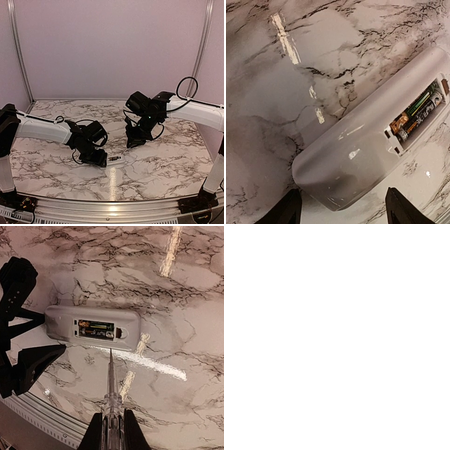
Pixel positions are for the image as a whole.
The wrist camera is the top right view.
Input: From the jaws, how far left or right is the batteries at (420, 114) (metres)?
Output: 0.047 to the right
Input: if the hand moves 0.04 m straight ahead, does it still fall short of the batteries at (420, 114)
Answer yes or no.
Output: no
